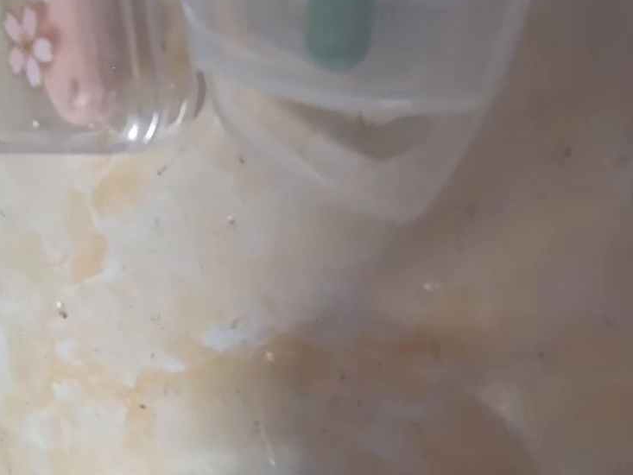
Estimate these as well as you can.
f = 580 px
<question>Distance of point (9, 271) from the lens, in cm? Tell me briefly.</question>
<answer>The range from the camera to point (9, 271) is 13.0 cm.</answer>
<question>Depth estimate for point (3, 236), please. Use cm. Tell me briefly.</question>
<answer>The distance from the camera to point (3, 236) is 12.8 cm.</answer>
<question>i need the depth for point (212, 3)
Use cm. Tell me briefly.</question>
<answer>Point (212, 3) has a depth from the camera of 8.5 cm.</answer>
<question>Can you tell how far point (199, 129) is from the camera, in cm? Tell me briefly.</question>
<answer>Relative to the camera, point (199, 129) sits at a depth of 9.8 cm.</answer>
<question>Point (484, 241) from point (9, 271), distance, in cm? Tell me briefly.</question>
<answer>The segment joining point (484, 241) and point (9, 271) has a length of 10.6 cm.</answer>
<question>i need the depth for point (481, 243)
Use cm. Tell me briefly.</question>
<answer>Point (481, 243) lies at roughly 8.4 cm from the camera.</answer>
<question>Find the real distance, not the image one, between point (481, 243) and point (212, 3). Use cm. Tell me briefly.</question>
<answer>The real-world distance between point (481, 243) and point (212, 3) is approximately 4.8 cm.</answer>
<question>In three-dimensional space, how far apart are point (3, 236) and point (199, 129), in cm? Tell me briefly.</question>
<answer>In the real scene, point (3, 236) and point (199, 129) are separated by 6.2 cm, point to point.</answer>
